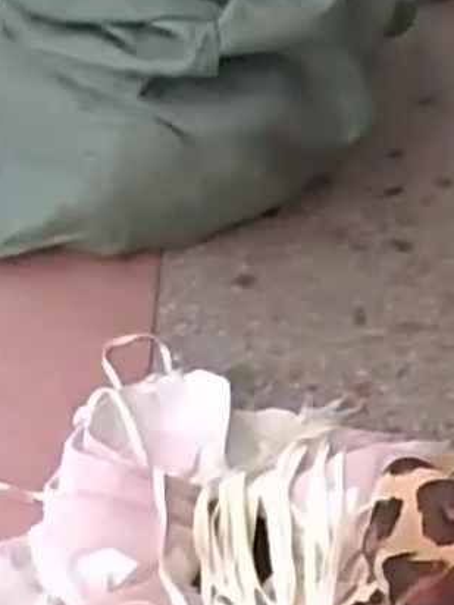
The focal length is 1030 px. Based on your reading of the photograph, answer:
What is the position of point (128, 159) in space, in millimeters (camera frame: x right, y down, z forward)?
(-119, -172, 1247)

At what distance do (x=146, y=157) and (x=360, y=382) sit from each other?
367 millimetres

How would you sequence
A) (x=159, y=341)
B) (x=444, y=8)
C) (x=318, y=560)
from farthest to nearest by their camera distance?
(x=444, y=8) → (x=159, y=341) → (x=318, y=560)

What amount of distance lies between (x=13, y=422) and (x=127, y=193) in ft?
1.115

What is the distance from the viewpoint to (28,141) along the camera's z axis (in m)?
1.278

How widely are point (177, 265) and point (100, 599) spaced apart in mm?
575

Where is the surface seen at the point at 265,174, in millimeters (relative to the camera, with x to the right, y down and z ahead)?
(45, -152, 1230)

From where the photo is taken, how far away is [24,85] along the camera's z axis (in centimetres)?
121.6

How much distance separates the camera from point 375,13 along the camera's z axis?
1240mm

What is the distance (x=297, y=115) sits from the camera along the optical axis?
1.145m

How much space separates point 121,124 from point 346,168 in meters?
0.364

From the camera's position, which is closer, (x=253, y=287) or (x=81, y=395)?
(x=81, y=395)

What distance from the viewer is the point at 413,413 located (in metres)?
1.140

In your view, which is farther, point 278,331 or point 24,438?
point 278,331

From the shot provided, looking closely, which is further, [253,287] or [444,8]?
[444,8]

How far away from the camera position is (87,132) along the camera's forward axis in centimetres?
123.3

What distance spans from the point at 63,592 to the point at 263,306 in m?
0.513

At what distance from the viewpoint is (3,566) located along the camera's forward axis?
929 mm

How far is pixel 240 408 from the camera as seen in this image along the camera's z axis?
1.154 m

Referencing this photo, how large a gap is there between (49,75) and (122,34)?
105mm

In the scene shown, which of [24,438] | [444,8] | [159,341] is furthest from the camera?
[444,8]

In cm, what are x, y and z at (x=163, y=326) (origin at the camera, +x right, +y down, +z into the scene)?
(-7.6, 2.9, 123.5)

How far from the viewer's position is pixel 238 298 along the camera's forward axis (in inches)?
50.51
